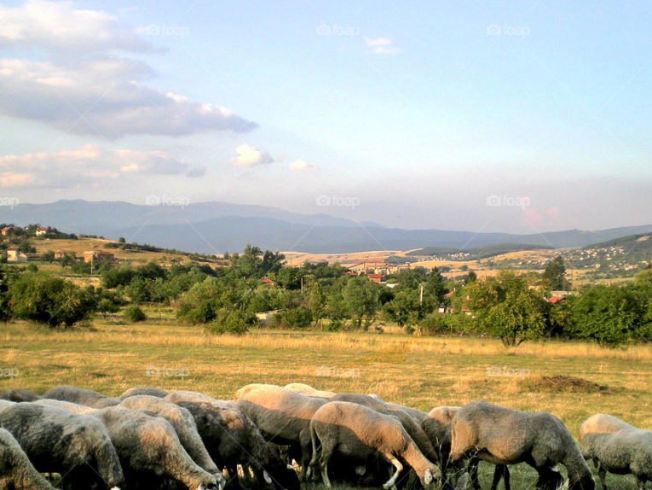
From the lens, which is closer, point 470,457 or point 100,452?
point 100,452

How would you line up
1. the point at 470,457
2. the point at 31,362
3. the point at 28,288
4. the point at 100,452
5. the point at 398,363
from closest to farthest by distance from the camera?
the point at 100,452 < the point at 470,457 < the point at 31,362 < the point at 398,363 < the point at 28,288

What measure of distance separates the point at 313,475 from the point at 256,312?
48.1 meters

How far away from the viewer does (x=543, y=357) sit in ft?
134

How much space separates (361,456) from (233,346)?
100 ft

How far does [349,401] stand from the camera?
12414 millimetres

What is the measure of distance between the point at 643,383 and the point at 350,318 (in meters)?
33.1

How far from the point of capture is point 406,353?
4056cm

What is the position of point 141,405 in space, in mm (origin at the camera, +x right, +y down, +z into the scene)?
(-3187, 2759, 9721)

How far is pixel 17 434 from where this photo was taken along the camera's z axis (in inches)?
310

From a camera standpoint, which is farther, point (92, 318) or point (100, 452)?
point (92, 318)

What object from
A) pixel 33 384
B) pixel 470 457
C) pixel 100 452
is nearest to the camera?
pixel 100 452

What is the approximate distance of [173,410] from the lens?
9158 millimetres

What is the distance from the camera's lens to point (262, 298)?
60.4 meters

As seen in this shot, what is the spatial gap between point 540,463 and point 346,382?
16.0 metres

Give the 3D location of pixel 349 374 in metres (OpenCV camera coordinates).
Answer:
(1.14, 6.44, 28.16)

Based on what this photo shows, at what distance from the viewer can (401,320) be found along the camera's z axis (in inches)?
2579

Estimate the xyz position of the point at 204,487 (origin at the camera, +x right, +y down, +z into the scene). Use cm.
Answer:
(-170, 341, 791)

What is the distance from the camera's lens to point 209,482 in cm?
793

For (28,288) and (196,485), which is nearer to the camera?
(196,485)

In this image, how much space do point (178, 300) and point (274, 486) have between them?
2418 inches

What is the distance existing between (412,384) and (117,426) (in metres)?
19.6

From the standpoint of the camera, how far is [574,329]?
154 feet
